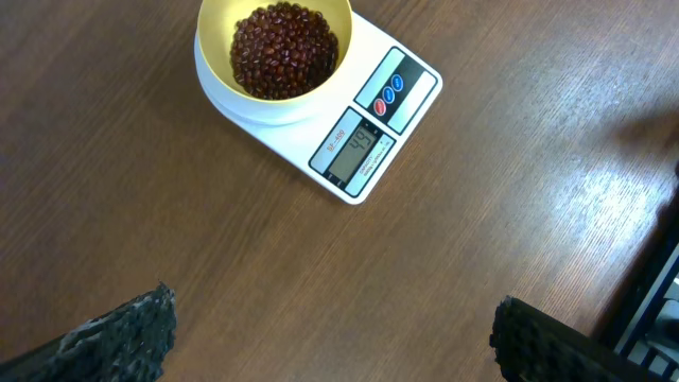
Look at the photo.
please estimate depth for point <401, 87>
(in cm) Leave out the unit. 32.5
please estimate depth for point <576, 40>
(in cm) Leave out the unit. 35.3
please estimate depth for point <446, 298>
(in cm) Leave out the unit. 32.5
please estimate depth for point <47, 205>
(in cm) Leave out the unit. 33.1
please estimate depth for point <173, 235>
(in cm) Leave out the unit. 32.9
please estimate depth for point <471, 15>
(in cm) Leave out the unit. 35.4
